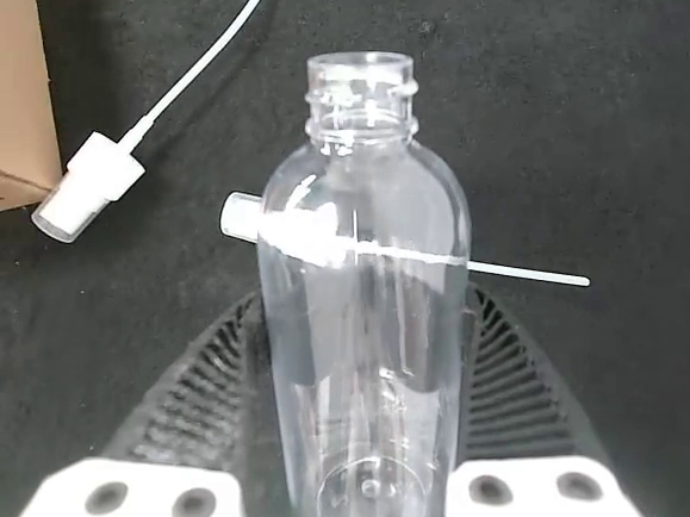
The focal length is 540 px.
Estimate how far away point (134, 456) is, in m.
0.08
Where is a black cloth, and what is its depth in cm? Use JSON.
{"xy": [589, 98], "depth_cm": 22.1}
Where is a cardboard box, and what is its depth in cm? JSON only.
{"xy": [30, 159], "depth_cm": 20.1}
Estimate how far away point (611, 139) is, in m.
0.22
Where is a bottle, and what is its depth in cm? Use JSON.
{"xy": [364, 235], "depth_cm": 10.4}
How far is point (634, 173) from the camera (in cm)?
21.7
